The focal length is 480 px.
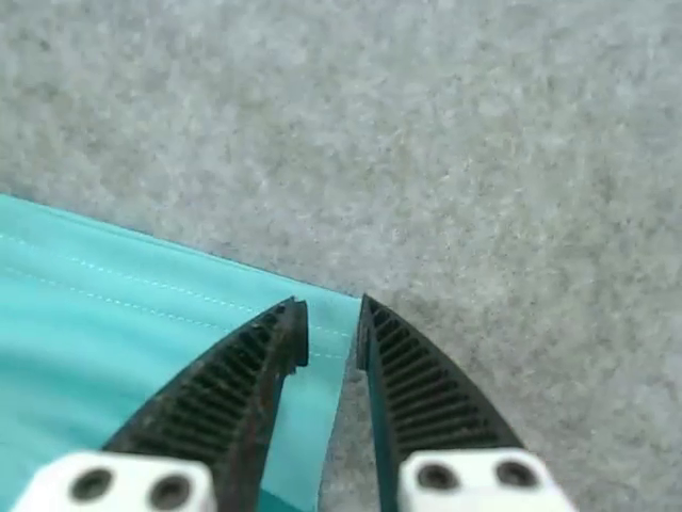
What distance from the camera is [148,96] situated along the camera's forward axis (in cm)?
12.5

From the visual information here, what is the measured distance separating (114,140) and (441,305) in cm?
10.0

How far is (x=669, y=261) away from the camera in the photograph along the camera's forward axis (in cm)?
15.1

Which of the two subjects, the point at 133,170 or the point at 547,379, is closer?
the point at 133,170

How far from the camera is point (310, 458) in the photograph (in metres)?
0.140

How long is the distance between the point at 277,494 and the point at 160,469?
7.4cm

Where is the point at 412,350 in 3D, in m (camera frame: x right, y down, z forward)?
(0.018, 0.023, 0.111)

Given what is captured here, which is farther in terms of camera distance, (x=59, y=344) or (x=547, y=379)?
(x=547, y=379)

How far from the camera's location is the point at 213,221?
13.1cm

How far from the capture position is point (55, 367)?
0.126m

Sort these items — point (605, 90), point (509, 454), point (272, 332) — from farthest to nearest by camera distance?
point (605, 90) → point (272, 332) → point (509, 454)

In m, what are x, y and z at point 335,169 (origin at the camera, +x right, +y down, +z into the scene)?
(0.000, -0.022, 0.134)

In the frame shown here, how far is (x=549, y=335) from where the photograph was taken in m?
0.148

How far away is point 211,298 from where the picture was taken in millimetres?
130

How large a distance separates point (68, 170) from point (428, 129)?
0.096 meters

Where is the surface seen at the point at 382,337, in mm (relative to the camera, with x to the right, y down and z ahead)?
(11, 21, 117)

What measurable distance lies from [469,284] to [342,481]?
0.070 metres

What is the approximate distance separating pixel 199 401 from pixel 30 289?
6.4 centimetres

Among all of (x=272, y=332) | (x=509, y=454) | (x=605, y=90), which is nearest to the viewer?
(x=509, y=454)

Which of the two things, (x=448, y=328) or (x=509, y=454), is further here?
(x=448, y=328)

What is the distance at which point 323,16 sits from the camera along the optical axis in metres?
0.129

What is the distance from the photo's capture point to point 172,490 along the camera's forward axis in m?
0.074
